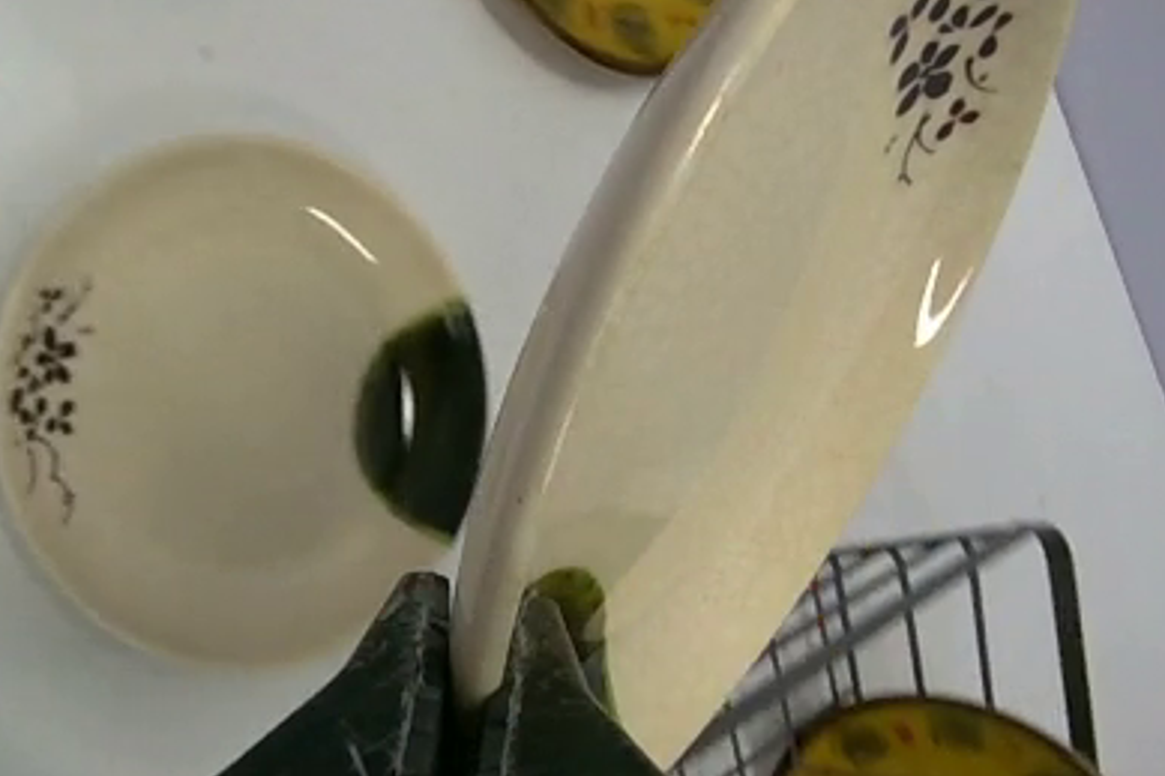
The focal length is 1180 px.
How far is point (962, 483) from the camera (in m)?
0.578
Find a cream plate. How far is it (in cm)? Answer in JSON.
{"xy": [235, 388], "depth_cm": 33.9}
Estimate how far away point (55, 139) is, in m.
0.308
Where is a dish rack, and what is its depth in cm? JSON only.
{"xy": [965, 612], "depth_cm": 58.6}
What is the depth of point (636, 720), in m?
0.192
